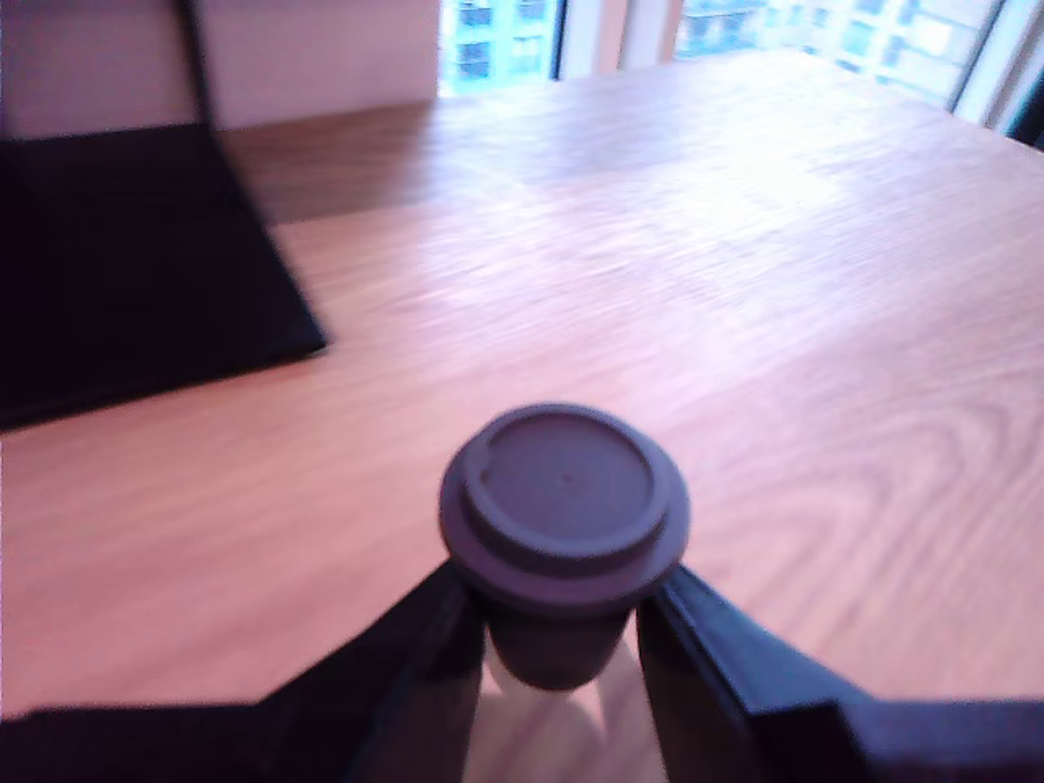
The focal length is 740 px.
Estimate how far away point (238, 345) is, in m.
0.235
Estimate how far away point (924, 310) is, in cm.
30.1
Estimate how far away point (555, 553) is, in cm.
9.4
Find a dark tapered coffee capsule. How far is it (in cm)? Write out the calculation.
Pixel: (563, 506)
Edge pixels: (488, 617), (627, 424)
Apparent size = sqrt((627 - 488)^2 + (617 - 424)^2) = 238 px
Physical size ≈ 3.5 cm
Depth = focal length * physical size / apparent size = 740 * 3.5 / 238 = 10.9 cm
